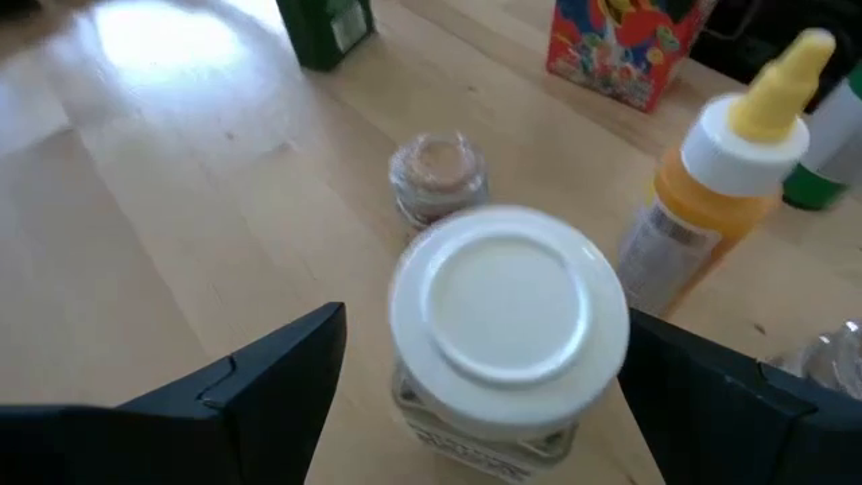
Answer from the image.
> If the true camera distance of the white-capped jar @ column 511, row 313 were mistakenly recorded as the distance of the small cork-topped jar @ column 434, row 173, would the recorded value for the small cork-topped jar @ column 434, row 173 be too high or too low?
(a) too high (b) too low
b
> Would the small cork-topped jar @ column 434, row 173 take up more of the picture if it were relocated to the white-capped jar @ column 511, row 313's position?
(a) no (b) yes
b
> If the next step is backing off from the yellow squeeze bottle @ column 727, row 190, which way, right or left in the camera image, should the gripper head?
(a) left (b) right
a
> Mirror the photo across its vertical centre line. From the yellow squeeze bottle @ column 727, row 190, which way is the white-capped jar @ column 511, row 313 now, left or right?
(a) right (b) left
a
> If the photo were read like a map with north at the top, which of the white-capped jar @ column 511, row 313 or the small cork-topped jar @ column 434, row 173 would be further north?
(a) the white-capped jar (b) the small cork-topped jar
b
